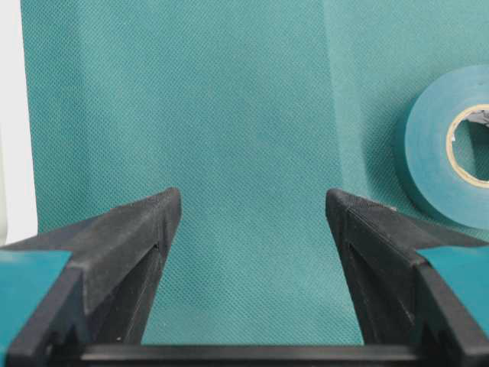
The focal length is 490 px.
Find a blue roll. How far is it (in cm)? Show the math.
Position in the image: (433, 180)
Edge pixels: (441, 76), (441, 217)
Size in pixels = 217 - 76 = 141 px
True size ≈ 6.2 cm
Distance from the camera = focal length * true size / size in pixels = 490 * 6.2 / 141 = 21.5 cm
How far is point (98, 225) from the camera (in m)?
0.12
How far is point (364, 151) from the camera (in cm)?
22.9
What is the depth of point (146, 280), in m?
0.14
